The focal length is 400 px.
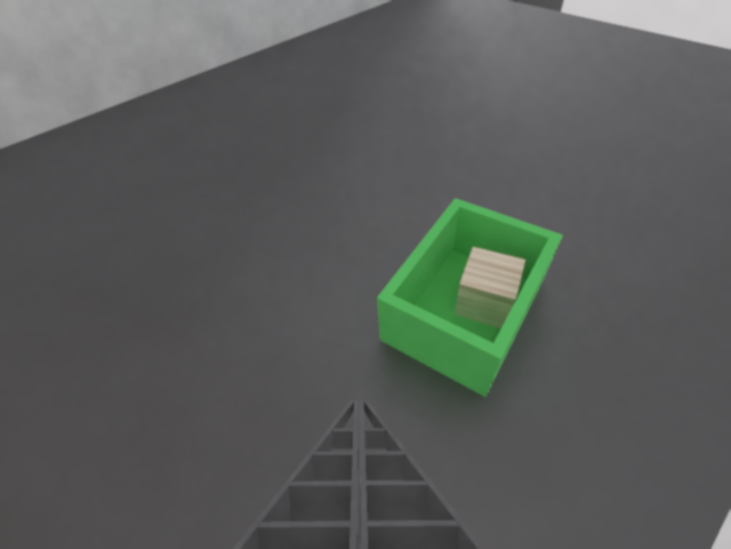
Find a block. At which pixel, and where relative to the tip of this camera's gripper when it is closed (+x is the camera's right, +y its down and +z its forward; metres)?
(489,287), offset (0.087, -0.044, 0.111)

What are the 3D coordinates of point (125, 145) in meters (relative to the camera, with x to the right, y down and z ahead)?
(-0.304, -0.163, 0.503)

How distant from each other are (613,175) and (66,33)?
668 mm

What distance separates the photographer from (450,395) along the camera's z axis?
0.875 feet

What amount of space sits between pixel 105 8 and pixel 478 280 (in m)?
0.591

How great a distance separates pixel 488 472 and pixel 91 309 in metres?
0.330

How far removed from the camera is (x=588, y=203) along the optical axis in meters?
0.379

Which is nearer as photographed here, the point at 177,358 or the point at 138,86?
the point at 177,358

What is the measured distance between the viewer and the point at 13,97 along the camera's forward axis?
0.501 meters

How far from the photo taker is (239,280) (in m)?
0.344

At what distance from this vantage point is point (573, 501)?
0.730 ft

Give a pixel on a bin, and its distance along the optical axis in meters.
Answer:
[440,288], 0.321 meters

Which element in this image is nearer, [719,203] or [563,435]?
[563,435]

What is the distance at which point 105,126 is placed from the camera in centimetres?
53.9

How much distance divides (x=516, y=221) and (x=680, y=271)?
0.486 ft

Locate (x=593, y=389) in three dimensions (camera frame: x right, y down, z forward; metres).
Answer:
(0.151, 0.076, 0.263)

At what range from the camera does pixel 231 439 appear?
0.257 m

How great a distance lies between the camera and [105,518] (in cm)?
23.2

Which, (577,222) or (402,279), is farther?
(577,222)
